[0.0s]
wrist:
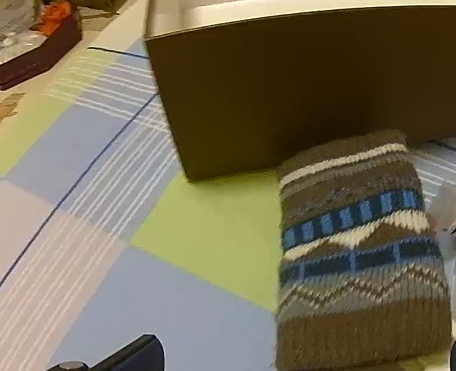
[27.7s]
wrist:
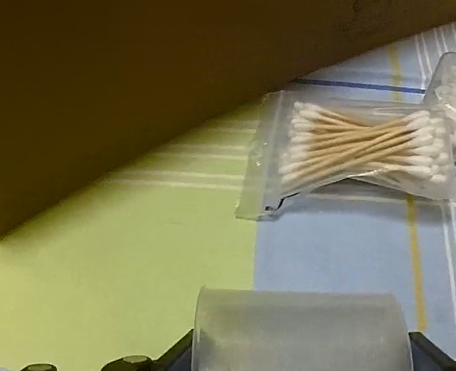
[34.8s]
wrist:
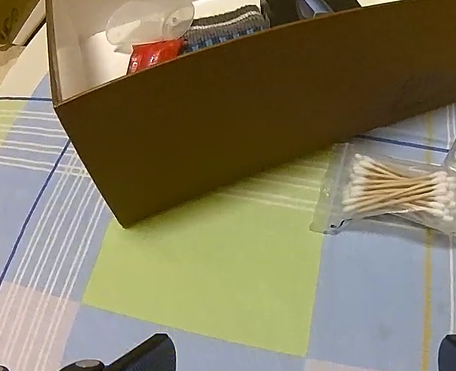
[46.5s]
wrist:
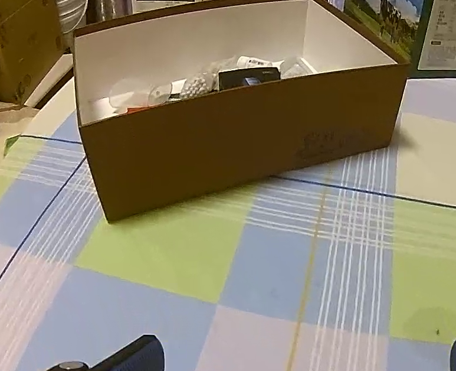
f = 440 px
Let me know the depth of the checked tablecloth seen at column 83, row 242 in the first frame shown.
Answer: About 29.5 centimetres
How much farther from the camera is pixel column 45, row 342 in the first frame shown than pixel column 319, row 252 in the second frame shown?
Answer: 6.6 centimetres
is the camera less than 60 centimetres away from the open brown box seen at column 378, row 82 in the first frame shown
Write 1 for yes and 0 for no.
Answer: 1
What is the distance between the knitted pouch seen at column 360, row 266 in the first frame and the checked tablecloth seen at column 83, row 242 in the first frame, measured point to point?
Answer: About 18.8 centimetres
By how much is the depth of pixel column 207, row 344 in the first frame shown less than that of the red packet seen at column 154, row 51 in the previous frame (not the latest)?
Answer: 12.4 centimetres
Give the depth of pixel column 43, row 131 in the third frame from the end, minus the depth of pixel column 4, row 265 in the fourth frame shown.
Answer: -23.3 centimetres
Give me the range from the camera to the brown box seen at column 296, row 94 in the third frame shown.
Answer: About 26.5 centimetres
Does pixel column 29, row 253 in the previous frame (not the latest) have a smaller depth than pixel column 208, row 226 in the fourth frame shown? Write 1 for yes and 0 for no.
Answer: 1
